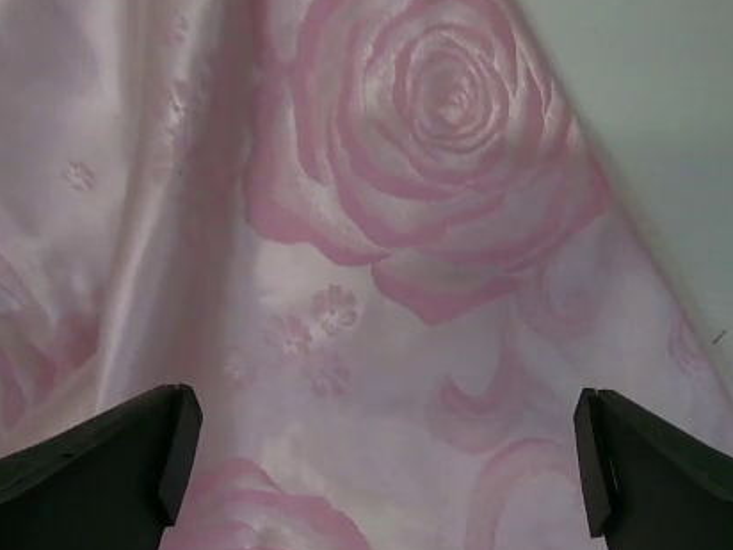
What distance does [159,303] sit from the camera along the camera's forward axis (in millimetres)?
220

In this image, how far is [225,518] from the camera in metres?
0.270

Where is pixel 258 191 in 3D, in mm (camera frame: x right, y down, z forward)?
(-36, -28, 242)

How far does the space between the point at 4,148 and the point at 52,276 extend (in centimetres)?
4.8

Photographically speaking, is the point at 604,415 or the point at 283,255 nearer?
the point at 604,415

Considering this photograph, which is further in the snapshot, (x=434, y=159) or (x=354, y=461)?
(x=354, y=461)

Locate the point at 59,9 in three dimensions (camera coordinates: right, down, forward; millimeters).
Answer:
(-100, -87, 239)

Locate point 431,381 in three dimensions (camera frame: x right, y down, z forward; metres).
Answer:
(0.024, 0.039, 0.250)

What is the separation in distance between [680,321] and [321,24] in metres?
0.154

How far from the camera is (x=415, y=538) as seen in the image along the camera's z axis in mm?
249

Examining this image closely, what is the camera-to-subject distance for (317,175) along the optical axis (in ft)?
0.778

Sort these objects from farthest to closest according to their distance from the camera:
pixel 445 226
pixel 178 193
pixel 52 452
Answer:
pixel 445 226
pixel 178 193
pixel 52 452

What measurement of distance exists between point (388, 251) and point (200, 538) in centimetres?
13.7

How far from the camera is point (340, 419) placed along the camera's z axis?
0.261 m

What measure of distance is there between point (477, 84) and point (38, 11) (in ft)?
0.481

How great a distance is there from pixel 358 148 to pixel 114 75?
3.36 inches

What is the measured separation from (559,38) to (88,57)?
6.06 inches

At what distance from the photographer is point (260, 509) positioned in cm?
26.6

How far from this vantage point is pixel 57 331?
0.274m

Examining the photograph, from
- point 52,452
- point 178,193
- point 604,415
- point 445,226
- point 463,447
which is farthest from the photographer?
point 463,447

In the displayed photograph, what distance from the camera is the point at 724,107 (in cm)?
20.9

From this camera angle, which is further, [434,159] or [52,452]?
[434,159]

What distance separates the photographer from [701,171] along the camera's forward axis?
21.7cm
